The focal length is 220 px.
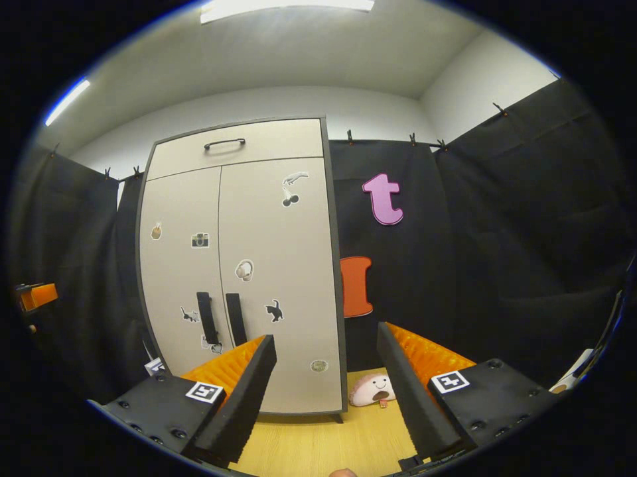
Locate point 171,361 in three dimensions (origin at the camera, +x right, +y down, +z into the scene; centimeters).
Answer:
(-40.0, 37.5, 38.0)

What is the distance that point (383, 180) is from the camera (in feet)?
3.60

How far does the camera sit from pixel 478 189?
0.89 metres

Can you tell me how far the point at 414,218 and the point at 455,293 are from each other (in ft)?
1.87

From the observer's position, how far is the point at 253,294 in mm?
437

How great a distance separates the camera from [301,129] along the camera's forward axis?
512 mm

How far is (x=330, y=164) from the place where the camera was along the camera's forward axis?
1.608 feet

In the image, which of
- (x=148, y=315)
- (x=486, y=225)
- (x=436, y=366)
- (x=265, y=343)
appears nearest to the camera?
(x=436, y=366)

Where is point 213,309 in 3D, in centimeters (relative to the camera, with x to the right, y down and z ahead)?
(-24.9, 18.9, 43.9)

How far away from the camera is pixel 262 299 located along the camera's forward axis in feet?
1.43

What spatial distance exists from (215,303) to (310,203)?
13.74 inches

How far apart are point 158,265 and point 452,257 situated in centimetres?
136.3

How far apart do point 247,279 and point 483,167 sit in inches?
48.84

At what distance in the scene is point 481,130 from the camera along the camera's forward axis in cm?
78.4

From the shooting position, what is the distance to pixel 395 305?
1029mm

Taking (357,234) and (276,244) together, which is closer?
(276,244)

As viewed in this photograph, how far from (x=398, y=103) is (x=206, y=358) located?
8.295 feet

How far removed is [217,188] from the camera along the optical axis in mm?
474

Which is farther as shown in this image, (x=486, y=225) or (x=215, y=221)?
(x=486, y=225)

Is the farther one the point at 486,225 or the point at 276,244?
the point at 486,225

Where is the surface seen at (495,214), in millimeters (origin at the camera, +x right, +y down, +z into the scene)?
(895, -143, 797)

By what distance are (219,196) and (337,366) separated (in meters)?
0.55

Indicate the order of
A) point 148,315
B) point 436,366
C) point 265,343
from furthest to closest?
1. point 148,315
2. point 265,343
3. point 436,366
